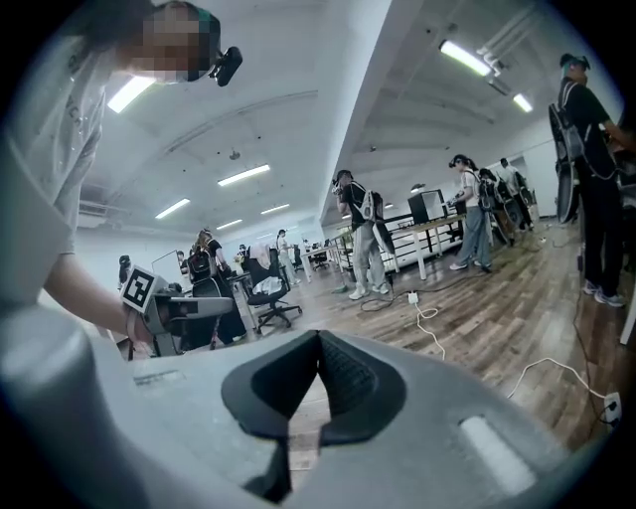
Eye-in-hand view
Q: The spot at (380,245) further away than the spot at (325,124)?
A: No
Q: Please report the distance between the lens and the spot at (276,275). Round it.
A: 7 ft
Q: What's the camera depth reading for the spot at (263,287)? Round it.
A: 6 ft
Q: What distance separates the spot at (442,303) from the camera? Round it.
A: 4 ft
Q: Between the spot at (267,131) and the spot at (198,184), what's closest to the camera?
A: The spot at (267,131)
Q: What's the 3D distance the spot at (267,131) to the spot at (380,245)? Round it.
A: 11 ft
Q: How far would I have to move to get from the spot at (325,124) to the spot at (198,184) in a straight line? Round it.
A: 13 ft
